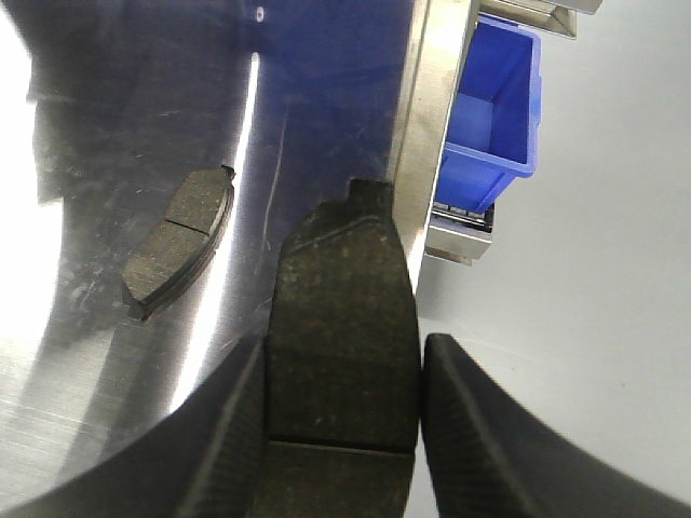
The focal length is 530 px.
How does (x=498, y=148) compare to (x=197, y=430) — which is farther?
(x=498, y=148)

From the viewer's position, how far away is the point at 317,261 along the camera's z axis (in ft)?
0.37

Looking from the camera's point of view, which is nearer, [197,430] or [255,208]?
[197,430]

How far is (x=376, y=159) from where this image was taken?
0.37 metres

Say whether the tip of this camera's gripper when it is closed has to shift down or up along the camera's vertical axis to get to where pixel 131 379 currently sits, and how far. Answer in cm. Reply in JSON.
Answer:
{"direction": "down", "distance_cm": 4.3}

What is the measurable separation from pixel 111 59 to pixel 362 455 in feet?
1.25

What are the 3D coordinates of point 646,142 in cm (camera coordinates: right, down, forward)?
(81.1, -26.6, 143.9)

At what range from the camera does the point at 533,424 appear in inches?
3.22

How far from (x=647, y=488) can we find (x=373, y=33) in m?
0.41

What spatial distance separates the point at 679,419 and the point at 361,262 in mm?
1216

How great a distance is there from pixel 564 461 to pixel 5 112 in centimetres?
41.6

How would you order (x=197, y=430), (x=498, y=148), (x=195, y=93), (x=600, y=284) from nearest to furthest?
(x=197, y=430), (x=195, y=93), (x=498, y=148), (x=600, y=284)

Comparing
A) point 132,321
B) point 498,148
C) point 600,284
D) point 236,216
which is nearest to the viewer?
point 132,321

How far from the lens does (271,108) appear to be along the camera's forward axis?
38.9 cm

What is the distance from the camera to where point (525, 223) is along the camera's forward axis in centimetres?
126.3

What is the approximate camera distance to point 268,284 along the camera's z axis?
315 mm

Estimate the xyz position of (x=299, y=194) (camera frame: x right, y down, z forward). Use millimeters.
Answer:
(-30, -31, 350)

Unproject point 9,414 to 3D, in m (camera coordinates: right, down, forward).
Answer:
(-0.170, 0.088, 0.271)

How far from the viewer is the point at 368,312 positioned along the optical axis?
0.376 feet

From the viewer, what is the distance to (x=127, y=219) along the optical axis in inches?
13.09

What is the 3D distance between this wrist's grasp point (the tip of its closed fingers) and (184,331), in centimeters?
19.9

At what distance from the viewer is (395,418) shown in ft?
0.38

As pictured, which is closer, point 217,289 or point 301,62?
point 217,289

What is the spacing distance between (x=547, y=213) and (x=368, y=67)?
3.260 feet

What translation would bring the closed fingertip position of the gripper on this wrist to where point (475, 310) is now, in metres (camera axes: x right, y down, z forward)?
(0.281, 0.117, 1.019)

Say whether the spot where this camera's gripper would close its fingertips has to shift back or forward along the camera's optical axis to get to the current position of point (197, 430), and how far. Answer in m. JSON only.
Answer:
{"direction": "back", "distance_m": 0.043}

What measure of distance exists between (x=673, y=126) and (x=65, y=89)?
1572 millimetres
